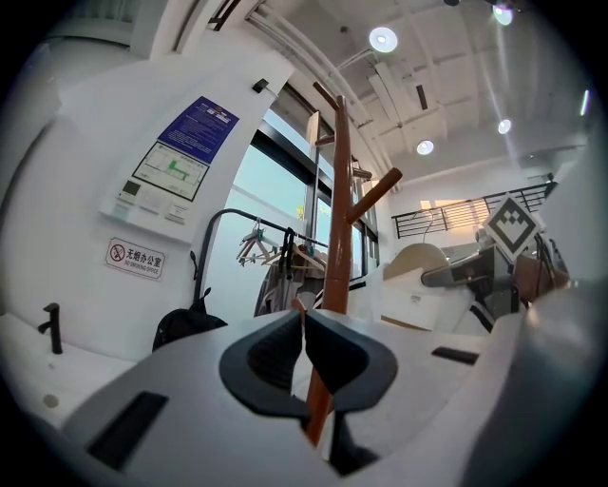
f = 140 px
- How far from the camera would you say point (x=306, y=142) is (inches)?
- It's roughly 83.4 inches from the lens.
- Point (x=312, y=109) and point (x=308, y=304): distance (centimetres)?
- Looks like 348.7 centimetres.
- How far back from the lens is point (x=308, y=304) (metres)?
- 0.798 metres from the camera.
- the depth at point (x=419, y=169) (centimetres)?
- 392.5 centimetres.
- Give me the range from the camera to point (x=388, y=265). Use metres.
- 0.252 metres, roughly.
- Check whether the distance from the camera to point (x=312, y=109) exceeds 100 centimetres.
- yep
